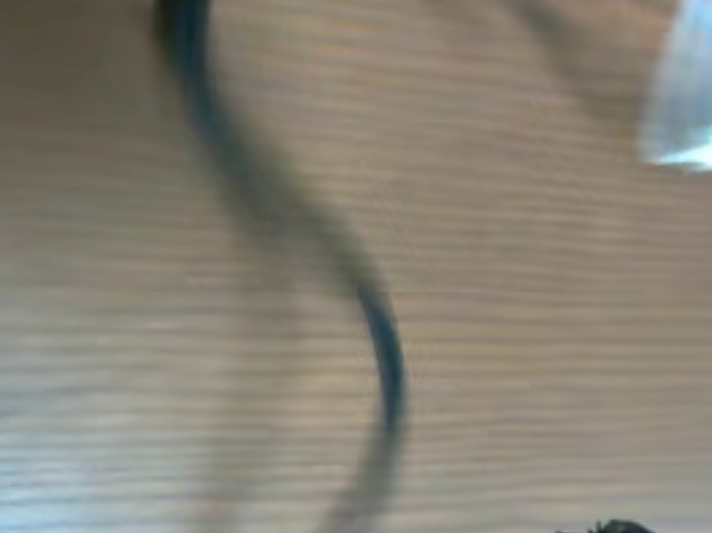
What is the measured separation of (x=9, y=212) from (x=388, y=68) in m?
0.105

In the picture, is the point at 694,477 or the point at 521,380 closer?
the point at 521,380

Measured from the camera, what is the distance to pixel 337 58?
0.731 ft

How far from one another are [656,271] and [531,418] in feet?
0.212

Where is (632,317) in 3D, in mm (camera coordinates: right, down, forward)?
(81, 15, 283)

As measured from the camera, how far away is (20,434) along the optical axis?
0.588 feet

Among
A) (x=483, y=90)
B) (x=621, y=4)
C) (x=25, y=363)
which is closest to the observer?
(x=25, y=363)

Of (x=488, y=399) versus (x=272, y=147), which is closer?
(x=272, y=147)

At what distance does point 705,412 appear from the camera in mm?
302

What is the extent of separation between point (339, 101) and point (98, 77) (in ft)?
0.207

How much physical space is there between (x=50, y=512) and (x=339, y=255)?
0.093 meters

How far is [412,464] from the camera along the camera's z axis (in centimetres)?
23.8

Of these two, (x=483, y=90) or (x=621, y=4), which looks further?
(x=621, y=4)

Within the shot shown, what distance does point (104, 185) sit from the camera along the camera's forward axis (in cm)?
18.9

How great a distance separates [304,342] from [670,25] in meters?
0.159

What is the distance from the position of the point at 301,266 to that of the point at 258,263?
1.2cm

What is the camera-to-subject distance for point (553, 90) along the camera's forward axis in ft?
0.864

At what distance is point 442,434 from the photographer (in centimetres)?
24.3

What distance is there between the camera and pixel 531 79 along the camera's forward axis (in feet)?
0.849

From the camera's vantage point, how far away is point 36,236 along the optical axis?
0.592ft

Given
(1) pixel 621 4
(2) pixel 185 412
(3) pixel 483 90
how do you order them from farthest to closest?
(1) pixel 621 4, (3) pixel 483 90, (2) pixel 185 412

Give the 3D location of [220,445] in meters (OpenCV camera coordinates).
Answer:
(-0.032, 0.042, 0.206)

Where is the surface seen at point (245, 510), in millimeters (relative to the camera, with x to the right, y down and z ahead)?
(-27, 58, 210)
